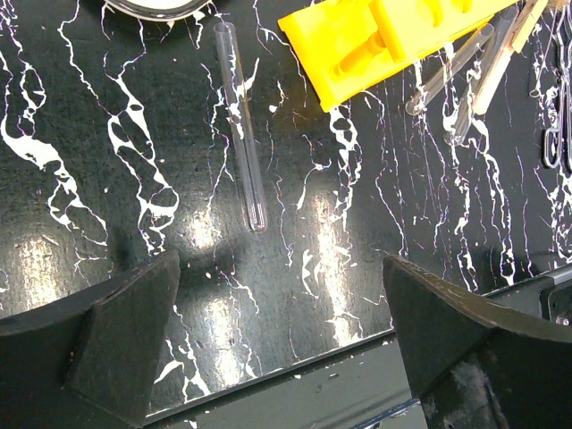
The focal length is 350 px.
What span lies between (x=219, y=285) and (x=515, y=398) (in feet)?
0.657

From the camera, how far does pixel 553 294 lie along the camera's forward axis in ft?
1.281

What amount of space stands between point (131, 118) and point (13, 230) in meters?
0.095

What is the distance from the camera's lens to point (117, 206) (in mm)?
220

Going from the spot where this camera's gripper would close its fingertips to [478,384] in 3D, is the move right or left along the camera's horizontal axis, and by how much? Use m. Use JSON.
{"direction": "right", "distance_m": 0.046}

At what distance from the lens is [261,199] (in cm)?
25.9

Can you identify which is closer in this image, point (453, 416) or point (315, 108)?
point (453, 416)

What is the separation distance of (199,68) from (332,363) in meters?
0.245

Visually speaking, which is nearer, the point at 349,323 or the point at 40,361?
the point at 40,361

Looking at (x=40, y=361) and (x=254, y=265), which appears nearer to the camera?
(x=40, y=361)

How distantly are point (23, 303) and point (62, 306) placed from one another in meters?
0.150

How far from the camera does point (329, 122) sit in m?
0.286

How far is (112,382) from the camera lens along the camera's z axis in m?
0.090

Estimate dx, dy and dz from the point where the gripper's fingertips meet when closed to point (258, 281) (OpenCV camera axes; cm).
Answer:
(-1.9, 2.7, 10.7)

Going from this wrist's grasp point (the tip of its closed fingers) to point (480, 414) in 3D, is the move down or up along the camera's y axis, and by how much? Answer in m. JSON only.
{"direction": "down", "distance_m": 0.026}

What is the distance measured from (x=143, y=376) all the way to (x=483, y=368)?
9.8cm

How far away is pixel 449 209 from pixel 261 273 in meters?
0.201

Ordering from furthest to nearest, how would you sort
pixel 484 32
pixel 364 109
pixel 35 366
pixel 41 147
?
1. pixel 484 32
2. pixel 364 109
3. pixel 41 147
4. pixel 35 366

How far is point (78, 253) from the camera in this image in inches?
8.26

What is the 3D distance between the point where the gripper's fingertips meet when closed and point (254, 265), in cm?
11.0

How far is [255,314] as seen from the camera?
0.835 ft

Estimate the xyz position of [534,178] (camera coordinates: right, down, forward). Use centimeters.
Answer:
(28.4, -4.5, 39.7)

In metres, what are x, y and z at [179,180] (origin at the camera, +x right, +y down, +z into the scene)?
(-0.073, -0.026, 0.236)

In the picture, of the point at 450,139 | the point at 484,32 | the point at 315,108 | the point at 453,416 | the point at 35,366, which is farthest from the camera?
the point at 484,32

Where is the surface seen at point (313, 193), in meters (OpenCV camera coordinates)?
(0.021, -0.019, 0.278)

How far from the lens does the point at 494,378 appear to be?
73 mm

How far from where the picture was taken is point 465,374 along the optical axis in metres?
0.084
